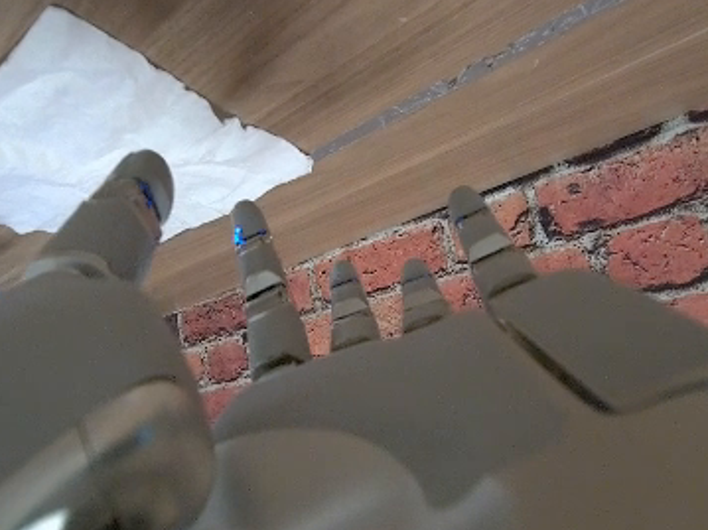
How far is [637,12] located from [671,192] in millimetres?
251

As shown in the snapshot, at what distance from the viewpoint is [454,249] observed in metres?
0.552

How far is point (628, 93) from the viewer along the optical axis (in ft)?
1.240

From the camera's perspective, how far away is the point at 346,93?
0.260 meters

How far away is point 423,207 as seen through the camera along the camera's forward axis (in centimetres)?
53.8

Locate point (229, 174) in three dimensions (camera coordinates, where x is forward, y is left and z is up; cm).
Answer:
(30.8, 9.1, 6.1)

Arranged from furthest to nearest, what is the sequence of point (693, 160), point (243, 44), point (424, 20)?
point (693, 160) > point (424, 20) > point (243, 44)

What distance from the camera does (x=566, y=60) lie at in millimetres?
297

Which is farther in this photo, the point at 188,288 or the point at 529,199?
the point at 188,288

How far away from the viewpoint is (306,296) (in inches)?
25.40

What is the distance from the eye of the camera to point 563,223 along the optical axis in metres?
0.504

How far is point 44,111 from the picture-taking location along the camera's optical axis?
19.4 centimetres

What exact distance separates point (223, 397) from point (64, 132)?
1.870 ft

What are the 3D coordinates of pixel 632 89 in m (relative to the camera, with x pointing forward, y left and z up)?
(0.372, -0.216, 0.129)

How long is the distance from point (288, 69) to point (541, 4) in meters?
0.134

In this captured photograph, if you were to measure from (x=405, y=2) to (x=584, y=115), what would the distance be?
25.5 centimetres

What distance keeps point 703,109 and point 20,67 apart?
0.553 metres

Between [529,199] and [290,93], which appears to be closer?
[290,93]

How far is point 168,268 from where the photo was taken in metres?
0.506

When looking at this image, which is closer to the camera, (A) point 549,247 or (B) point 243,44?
(B) point 243,44

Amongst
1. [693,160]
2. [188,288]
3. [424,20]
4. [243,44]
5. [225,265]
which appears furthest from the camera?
[188,288]

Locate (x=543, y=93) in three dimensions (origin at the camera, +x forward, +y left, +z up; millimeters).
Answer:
(336, -136, 116)

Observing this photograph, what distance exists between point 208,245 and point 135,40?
0.983 feet
